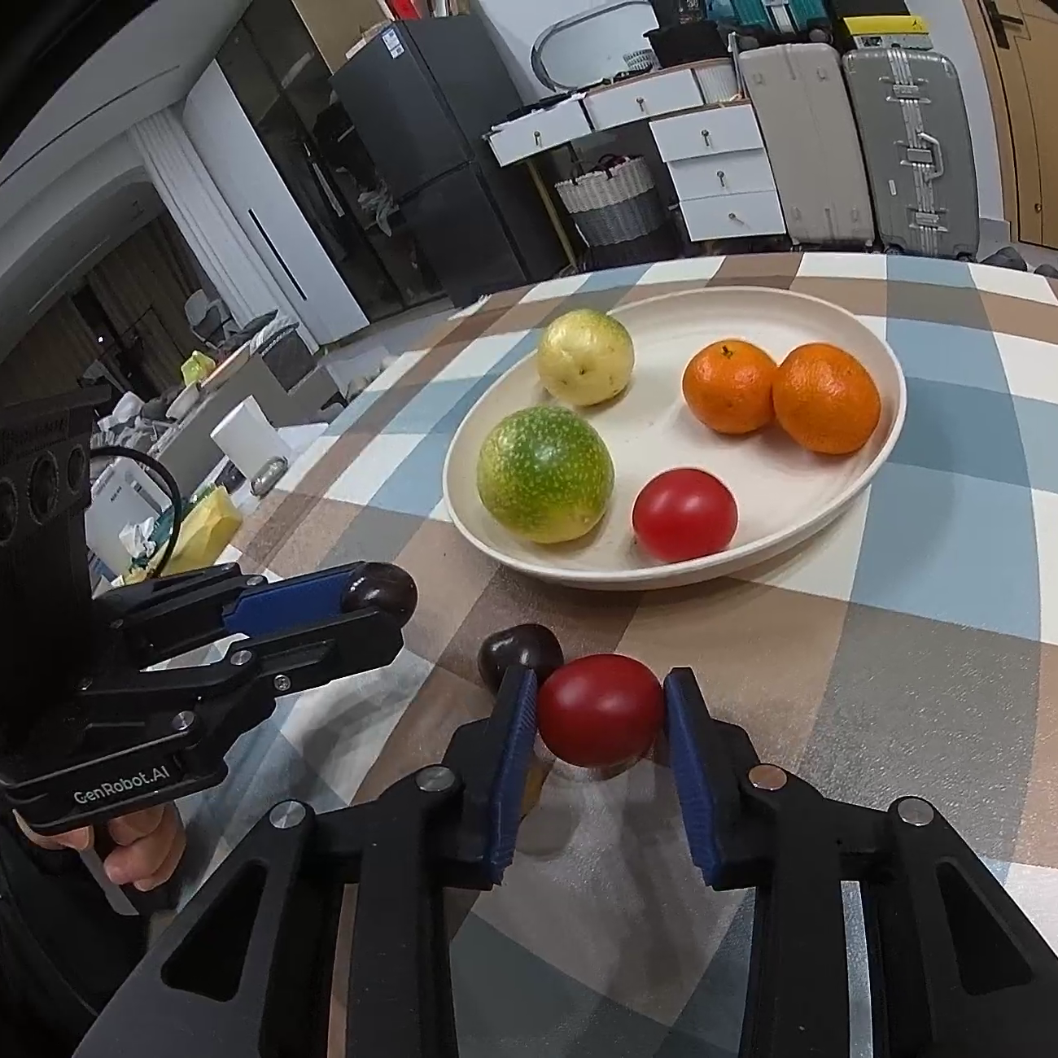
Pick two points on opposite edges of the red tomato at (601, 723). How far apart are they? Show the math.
True size ≈ 2.7 cm
Edges: (601, 654), (601, 767)
Size in the image = 767 - 654 = 113 px
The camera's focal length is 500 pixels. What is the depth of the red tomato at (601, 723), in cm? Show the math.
Depth = focal length × true size / size in the image = 500 × 2.7 / 113 = 11.9 cm
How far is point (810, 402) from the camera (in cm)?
15.1
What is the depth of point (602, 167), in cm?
155.8
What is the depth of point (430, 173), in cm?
179.6
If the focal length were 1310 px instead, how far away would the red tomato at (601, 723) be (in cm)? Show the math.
Depth = focal length × true size / size in the image = 1310 × 2.7 / 113 = 31.3 cm
